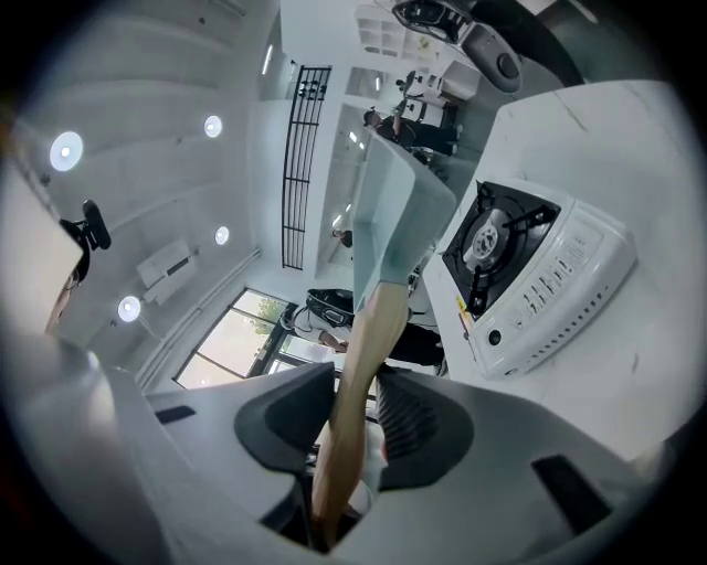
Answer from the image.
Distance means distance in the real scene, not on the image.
straight-line distance the spot at 255,213 to the spot at 299,350: 479 centimeters
range to the spot at 329,273: 643 centimeters
handle pixel: 359,364
